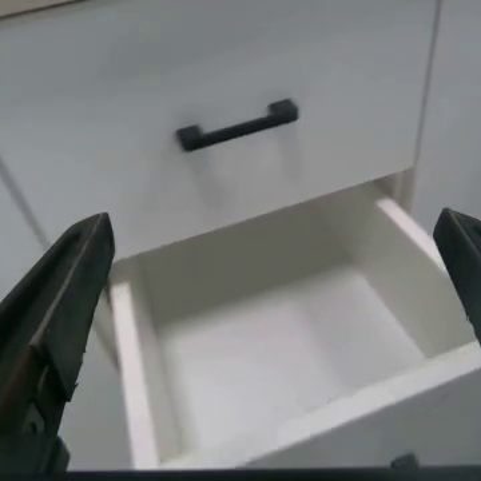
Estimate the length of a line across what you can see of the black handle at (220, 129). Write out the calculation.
True span ≈ 9.7 cm
Endpoints: (179, 141), (296, 108)
Span in pixels = √((296 − 179)² + (141 − 108)²) = 122 px
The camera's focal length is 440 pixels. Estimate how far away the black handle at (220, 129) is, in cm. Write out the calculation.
Depth = focal length × true span / span in pixels = 440 × 9.7 / 122 = 35.0 cm
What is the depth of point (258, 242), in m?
0.648
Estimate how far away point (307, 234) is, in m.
0.649
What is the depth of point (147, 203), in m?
0.382
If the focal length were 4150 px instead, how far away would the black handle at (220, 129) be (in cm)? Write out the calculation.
Depth = focal length × true span / span in pixels = 4150 × 9.7 / 122 = 330.0 cm
